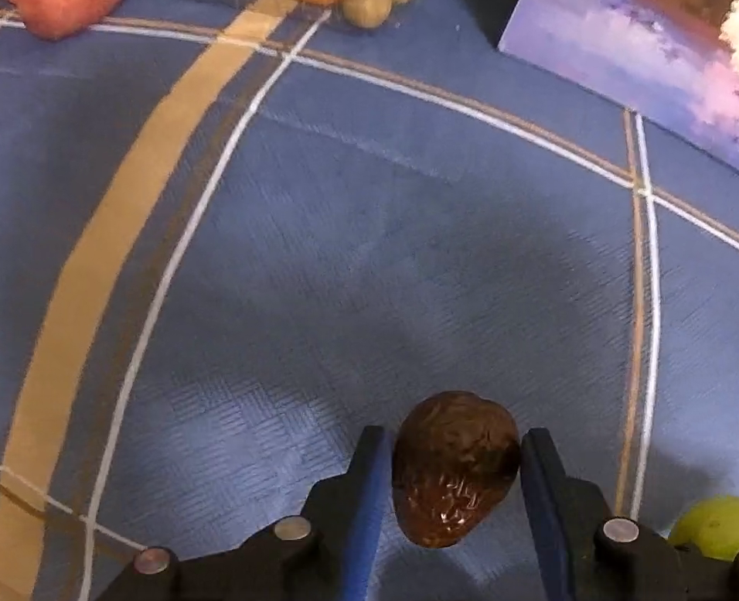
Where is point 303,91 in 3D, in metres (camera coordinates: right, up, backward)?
(-0.034, 0.098, -0.209)

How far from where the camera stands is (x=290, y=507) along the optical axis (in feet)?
0.478

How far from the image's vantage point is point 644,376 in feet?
0.589

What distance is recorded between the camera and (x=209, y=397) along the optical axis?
0.508 feet

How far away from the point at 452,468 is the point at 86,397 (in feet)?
0.422

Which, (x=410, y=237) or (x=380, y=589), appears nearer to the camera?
(x=380, y=589)

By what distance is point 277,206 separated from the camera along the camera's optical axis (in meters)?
0.184

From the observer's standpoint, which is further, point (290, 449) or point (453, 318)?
point (453, 318)

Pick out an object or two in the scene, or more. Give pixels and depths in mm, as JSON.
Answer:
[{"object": "brown scaly fruit", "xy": [454, 478], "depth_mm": 110}, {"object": "blue checked tabletop", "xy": [288, 248], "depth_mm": 178}]

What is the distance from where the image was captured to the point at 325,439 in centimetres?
15.6

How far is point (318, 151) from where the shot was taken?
196 mm

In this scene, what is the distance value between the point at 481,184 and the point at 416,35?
0.109m

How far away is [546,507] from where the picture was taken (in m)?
0.079

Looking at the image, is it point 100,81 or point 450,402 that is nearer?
point 450,402

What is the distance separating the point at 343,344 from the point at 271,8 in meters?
0.201

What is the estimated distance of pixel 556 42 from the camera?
230 mm

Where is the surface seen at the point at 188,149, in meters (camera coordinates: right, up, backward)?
(-0.080, 0.064, -0.188)

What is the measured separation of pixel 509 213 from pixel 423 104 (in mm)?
70
